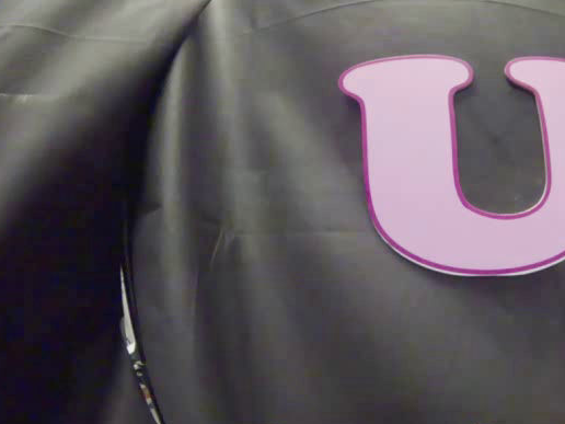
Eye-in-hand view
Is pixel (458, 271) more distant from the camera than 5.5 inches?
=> yes
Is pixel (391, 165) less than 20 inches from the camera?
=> yes
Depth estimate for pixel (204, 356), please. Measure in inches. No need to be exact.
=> 13 inches, roughly.
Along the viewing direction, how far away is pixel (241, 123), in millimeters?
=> Around 376 millimeters.
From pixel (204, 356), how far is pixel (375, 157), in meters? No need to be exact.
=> Best guess: 0.28 meters.
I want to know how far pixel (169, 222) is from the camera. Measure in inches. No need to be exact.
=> 14 inches.
